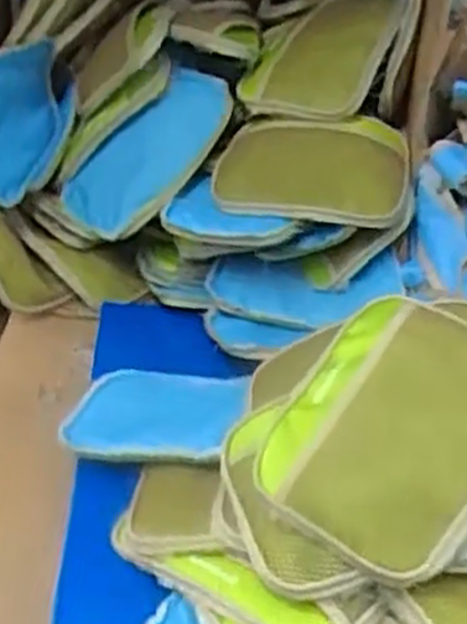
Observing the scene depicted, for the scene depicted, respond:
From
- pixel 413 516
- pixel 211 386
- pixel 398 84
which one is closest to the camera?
pixel 413 516

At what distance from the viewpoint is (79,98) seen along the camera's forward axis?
3.117 ft

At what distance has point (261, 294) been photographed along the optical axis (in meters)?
0.880

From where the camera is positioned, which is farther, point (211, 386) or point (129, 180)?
point (129, 180)

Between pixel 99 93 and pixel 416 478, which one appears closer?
pixel 416 478

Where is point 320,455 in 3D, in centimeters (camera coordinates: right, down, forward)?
(5.5, 9.1, 57.6)

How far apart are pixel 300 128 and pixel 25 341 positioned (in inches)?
13.40

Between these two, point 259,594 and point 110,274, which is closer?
point 259,594

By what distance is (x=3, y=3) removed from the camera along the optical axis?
924 mm

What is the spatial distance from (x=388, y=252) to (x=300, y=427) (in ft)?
0.937

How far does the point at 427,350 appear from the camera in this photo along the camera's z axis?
0.614 meters

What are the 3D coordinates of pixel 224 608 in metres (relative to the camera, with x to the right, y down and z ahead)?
(-0.005, 0.181, 0.561)

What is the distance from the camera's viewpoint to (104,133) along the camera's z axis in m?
0.968

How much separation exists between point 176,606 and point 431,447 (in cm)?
19.1

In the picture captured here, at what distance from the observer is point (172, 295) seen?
90.4 centimetres

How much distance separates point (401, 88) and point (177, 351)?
1.097 feet

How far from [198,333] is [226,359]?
6.1cm

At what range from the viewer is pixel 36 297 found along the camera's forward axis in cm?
90.4

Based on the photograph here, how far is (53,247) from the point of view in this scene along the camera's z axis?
916 mm

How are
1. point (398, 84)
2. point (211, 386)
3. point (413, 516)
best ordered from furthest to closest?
point (398, 84)
point (211, 386)
point (413, 516)

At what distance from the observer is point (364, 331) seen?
0.627 metres

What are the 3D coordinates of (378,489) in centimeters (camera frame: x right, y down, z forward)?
(8.9, 10.8, 55.6)

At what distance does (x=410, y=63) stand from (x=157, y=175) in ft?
0.896
